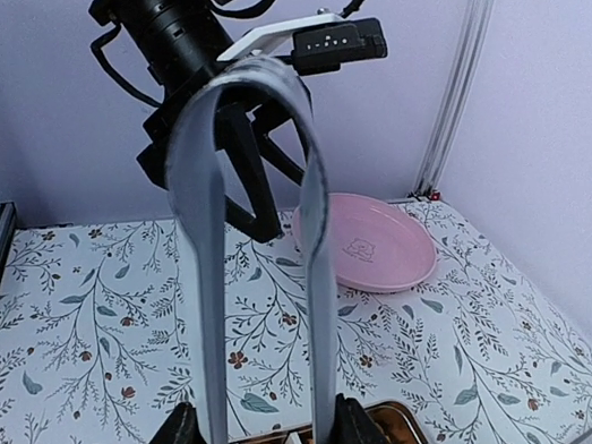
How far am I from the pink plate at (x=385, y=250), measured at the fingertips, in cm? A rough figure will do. 44 cm.
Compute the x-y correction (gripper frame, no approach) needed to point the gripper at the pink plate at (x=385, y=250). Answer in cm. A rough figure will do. 17 cm to the right and 16 cm down.
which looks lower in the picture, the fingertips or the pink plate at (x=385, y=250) The fingertips.
